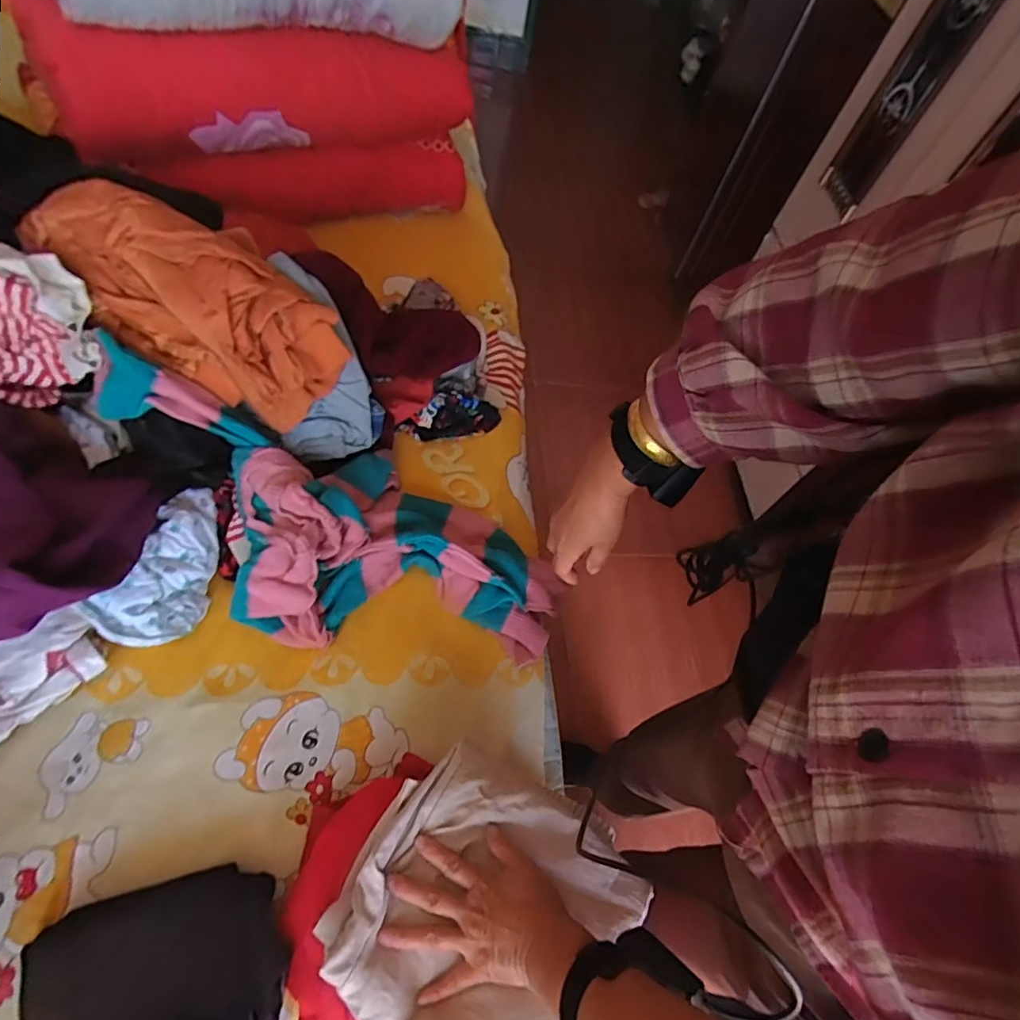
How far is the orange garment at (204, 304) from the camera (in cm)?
66.0
